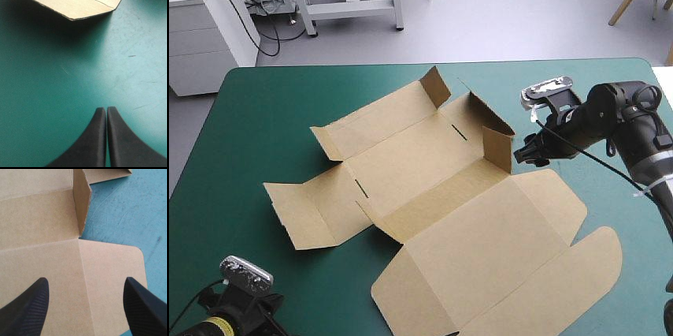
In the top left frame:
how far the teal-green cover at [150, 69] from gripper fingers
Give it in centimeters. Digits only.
10.4
